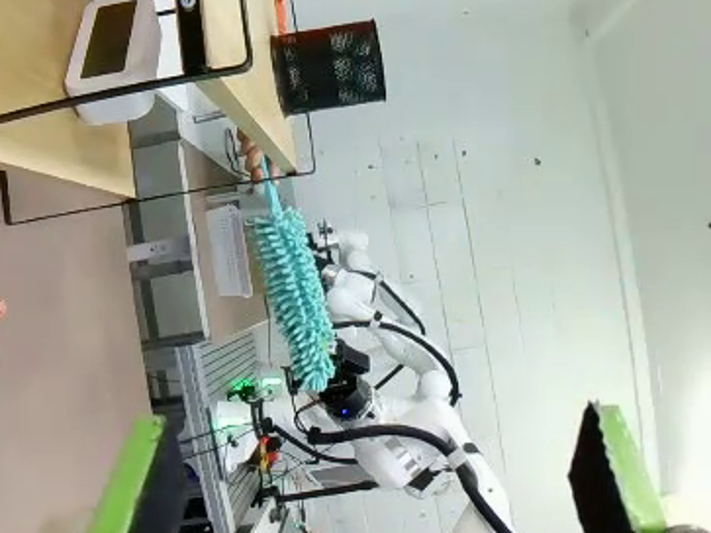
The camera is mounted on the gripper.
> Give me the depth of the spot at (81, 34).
About 0.60 m.
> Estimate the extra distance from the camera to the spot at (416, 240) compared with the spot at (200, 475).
About 1.81 m.
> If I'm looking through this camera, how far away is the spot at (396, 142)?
About 3.93 m.
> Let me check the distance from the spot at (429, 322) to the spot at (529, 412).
About 0.77 m.
